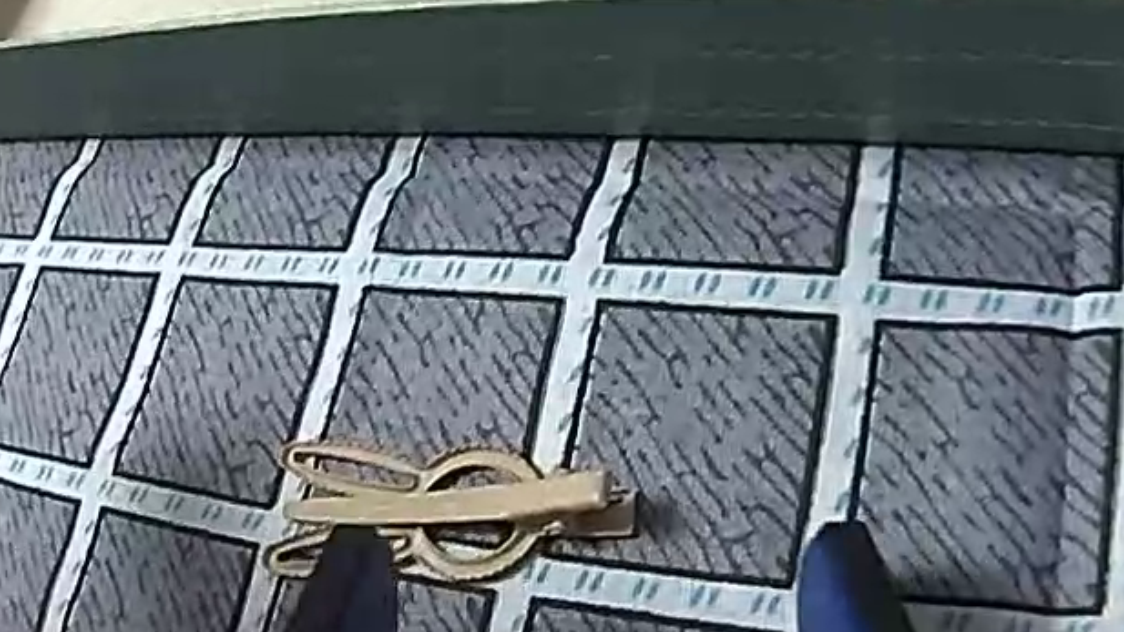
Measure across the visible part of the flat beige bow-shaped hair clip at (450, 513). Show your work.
Actual span ≈ 1.9 cm
Endpoints: (448, 583), (453, 452)
Span in pixels = sqrt((453 - 448)^2 + (583 - 452)^2) = 131 px
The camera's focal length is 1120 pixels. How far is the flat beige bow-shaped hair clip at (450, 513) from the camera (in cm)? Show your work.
Depth = focal length * actual span / span in pixels = 1120 * 1.9 / 131 = 16.2 cm
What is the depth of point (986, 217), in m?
0.15
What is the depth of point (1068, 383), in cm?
13.4
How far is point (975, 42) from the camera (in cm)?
13.2
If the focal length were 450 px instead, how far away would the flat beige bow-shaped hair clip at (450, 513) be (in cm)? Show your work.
Depth = focal length * actual span / span in pixels = 450 * 1.9 / 131 = 6.5 cm
